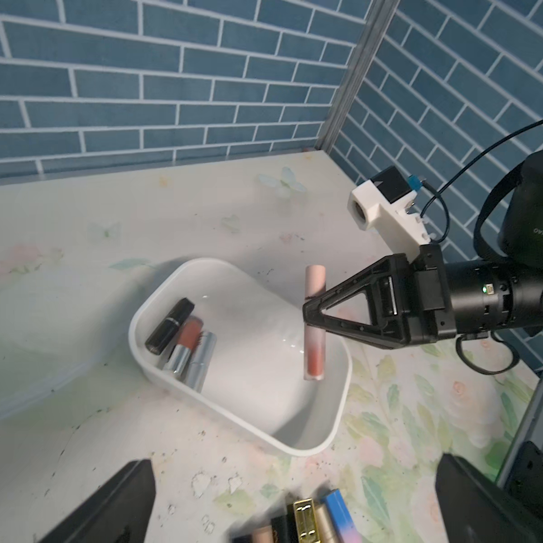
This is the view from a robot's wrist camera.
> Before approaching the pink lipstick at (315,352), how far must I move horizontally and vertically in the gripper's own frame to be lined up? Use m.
right: 0.017 m; down: 0.067 m
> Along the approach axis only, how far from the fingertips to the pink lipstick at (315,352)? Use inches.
about 5.5 in
